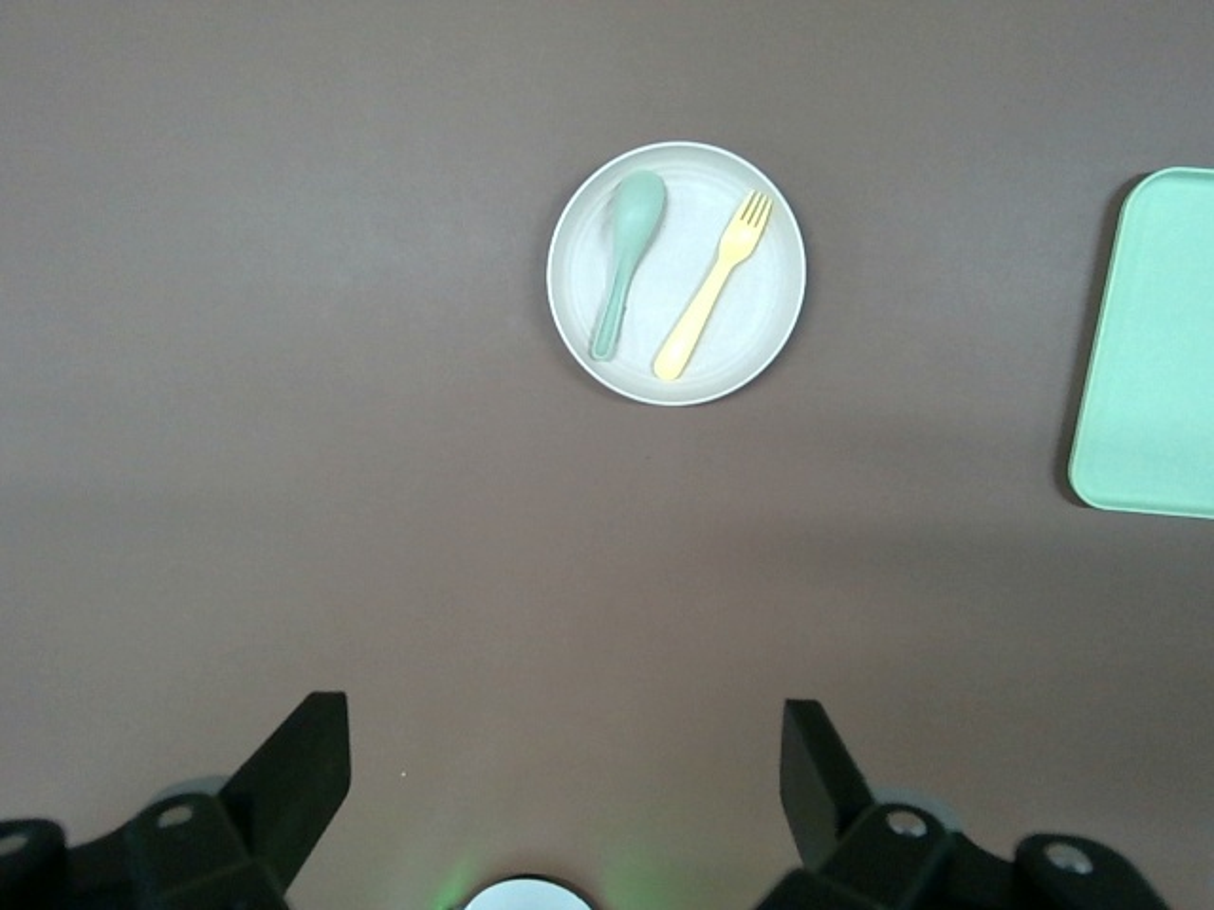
**Question:** Fingers open to 10 centimetres. Is the plate at (748, 330) narrow enough for them? Yes or no?
**Answer:** no

**Question:** What should the robot do to move the spoon at (638, 207) to where the fork at (748, 222) is? Give the distances along the camera's left/right, up/down and forward/back. In centimetres, please. Use signs: + is left and down and forward.
**Answer:** (-8.6, 0.9, 0.7)

**Question:** Given the location of the spoon at (638, 207), what camera-frame translation (left/right, up/down, forward/back) would bring the plate at (748, 330) to it? In centimetres, please. Count left and down and forward as positive.
**Answer:** (8.9, -9.1, -2.5)

